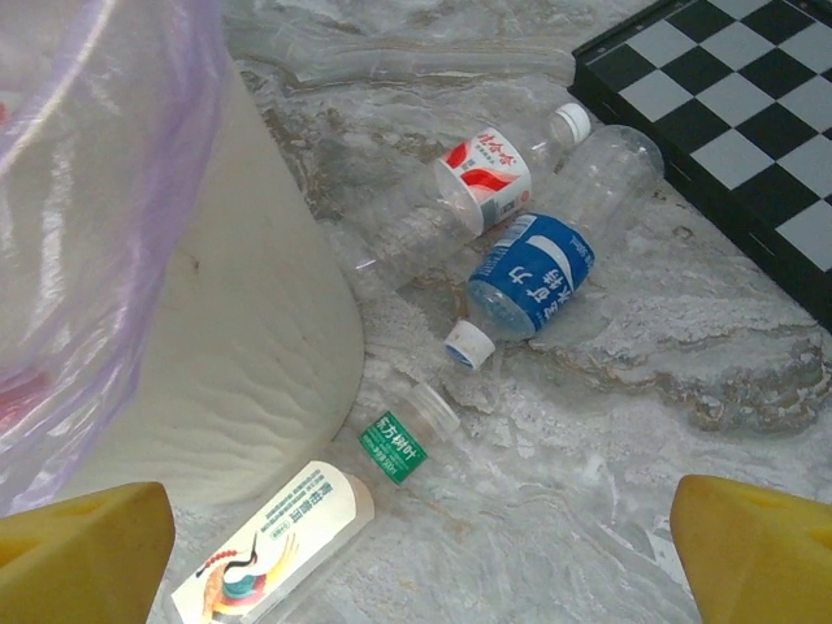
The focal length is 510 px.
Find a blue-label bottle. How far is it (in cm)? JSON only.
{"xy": [536, 269], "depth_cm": 32.5}
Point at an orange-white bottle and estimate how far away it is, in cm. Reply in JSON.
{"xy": [280, 546], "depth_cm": 29.2}
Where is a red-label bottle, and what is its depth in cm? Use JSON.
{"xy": [484, 169], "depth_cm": 37.1}
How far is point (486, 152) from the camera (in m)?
0.38
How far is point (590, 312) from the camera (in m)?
0.38
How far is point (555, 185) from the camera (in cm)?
40.1
